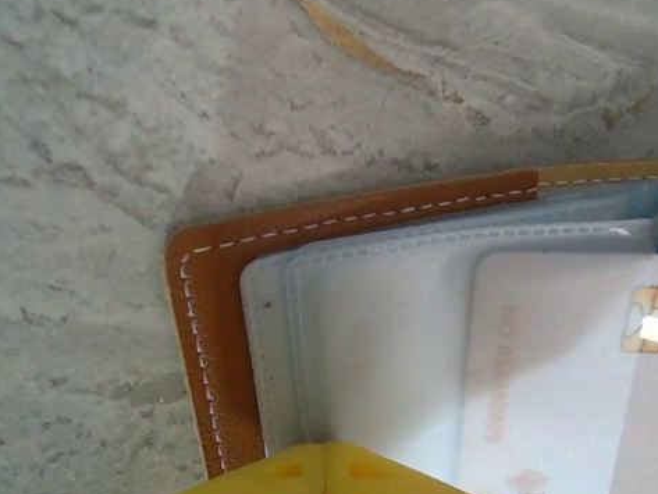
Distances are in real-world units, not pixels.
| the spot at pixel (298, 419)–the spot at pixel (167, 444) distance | 0.8 inches |
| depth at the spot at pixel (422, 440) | 3.5 inches |
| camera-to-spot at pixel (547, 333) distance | 3.2 inches |
